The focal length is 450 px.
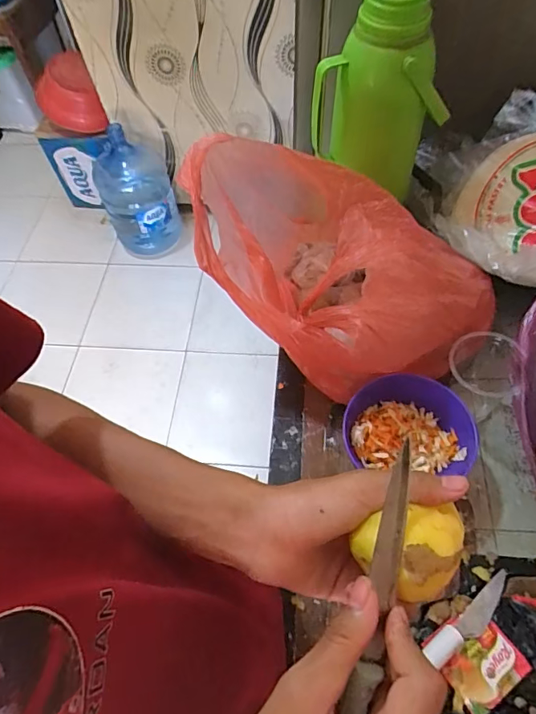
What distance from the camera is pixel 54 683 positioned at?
17.5 cm

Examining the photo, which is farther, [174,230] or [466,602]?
[174,230]

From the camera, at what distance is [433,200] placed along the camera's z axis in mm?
757

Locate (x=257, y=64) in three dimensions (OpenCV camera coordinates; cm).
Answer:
(-3.3, -94.9, 146.9)

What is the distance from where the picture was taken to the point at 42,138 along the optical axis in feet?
5.59

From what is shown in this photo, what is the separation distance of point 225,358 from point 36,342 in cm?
131.3

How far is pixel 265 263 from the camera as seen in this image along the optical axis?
1.892ft

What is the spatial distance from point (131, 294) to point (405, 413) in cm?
150.9

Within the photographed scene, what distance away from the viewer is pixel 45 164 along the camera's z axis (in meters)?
2.26

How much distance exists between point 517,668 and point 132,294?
5.619 feet

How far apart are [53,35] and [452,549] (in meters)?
2.46

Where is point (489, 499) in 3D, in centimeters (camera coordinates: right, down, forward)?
(29.2, 18.8, 59.7)

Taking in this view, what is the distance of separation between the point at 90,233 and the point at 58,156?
30.3 cm

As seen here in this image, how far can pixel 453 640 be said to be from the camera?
48.3cm

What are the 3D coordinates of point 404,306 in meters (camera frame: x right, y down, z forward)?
(0.157, -0.058, 0.523)

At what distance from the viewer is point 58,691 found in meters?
0.18

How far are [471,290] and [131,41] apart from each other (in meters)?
1.38

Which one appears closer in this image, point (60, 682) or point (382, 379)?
point (60, 682)

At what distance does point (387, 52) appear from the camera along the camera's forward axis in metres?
0.57

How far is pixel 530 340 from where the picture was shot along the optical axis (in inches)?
20.90

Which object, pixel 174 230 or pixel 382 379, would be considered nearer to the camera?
pixel 382 379

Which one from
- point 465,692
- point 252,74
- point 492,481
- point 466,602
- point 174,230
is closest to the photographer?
point 465,692

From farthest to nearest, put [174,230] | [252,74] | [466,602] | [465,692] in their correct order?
1. [174,230]
2. [252,74]
3. [466,602]
4. [465,692]
